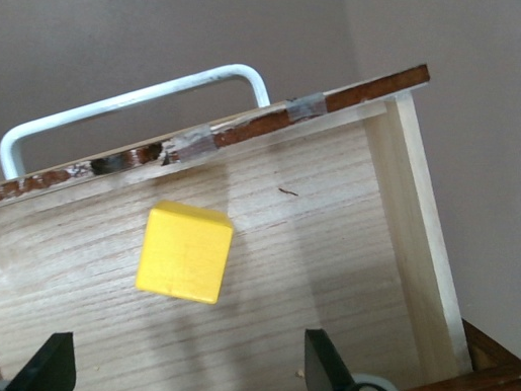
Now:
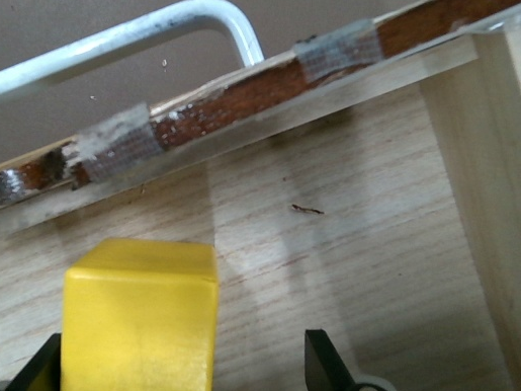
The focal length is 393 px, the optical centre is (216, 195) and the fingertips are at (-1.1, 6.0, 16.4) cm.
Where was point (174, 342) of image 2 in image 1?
[204, 258]
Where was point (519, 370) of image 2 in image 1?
[411, 303]
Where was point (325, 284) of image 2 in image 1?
[295, 240]
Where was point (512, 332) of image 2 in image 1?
[407, 278]
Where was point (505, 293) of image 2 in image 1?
[403, 254]
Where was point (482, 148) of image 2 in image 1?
[390, 162]
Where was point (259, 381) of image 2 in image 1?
[249, 300]
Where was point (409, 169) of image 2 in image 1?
[353, 172]
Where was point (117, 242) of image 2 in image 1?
[169, 203]
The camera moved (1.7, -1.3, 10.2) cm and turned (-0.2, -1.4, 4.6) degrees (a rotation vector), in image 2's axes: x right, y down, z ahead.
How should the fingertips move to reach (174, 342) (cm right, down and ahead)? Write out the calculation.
In image 1: (204, 258)
Lens distortion: small
Corrected for the turn = (204, 258) rotated by (0.2, 1.4, -4.6) degrees = (219, 257)
Disparity in y = 257 - 342 = -85 px
Pixels from centre = 257 - 195 = 62 px
Depth = (focal length * move down - pixels from centre * move ahead) / disparity = (393 * (-1.3) - 62 * 10.2) / (-85) = (-510.9 - 632.4) / (-85) = -1143.3 / (-85) = 13.5 cm
Right of the camera = (x - centre x) * depth / focal length = (174 - 216) * 13.5 / 393 = -1.4 cm
Down from the camera = (y - centre y) * depth / focal length = (342 - 195) * 13.5 / 393 = 5.0 cm
Offset = (right, down, depth) - fingertips = (-1.4, 5.0, 13.5) - (-1.1, 6.0, 16.4) = (-0.3, -1.0, -2.9) cm
Would closing now pinch that exact spot? maybe
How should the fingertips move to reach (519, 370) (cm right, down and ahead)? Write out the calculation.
In image 1: (411, 303)
Lens distortion: small
Corrected for the turn = (411, 303) rotated by (0.2, 1.4, -4.6) degrees = (431, 286)
Disparity in x = 431 - 519 = -88 px
Pixels from centre = 431 - 216 = 215 px
Depth = (focal length * move right - pixels from centre * move ahead) / disparity = (393 * 1.7 - 215 * 10.2) / (-88) = (668.1 - 2193) / (-88) = -1524.9 / (-88) = 17.3 cm
Right of the camera ~ 13.5 cm
Down from the camera ~ 7.8 cm
Offset = (right, down, depth) - fingertips = (13.5, 7.8, 17.3) - (-1.1, 6.0, 16.4) = (14.6, 1.8, 0.9) cm
Would closing now pinch that exact spot? no
